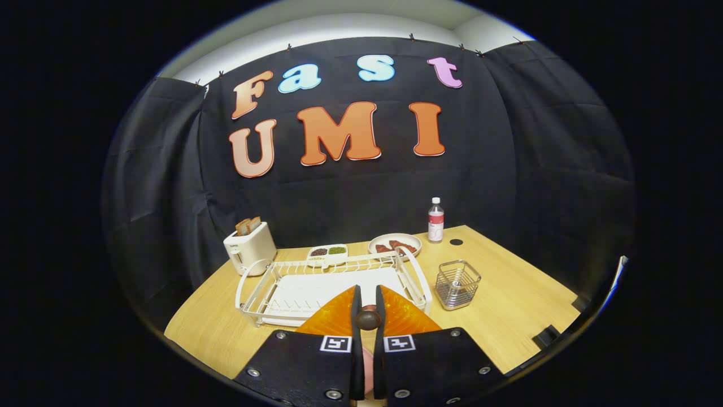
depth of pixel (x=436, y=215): 632 millimeters
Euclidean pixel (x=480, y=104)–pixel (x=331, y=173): 876 millimeters
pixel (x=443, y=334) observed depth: 63 millimeters
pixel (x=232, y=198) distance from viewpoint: 774 millimeters
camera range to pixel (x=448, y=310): 315 millimeters
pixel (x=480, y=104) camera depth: 665 millimeters
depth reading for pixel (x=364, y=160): 756 millimeters
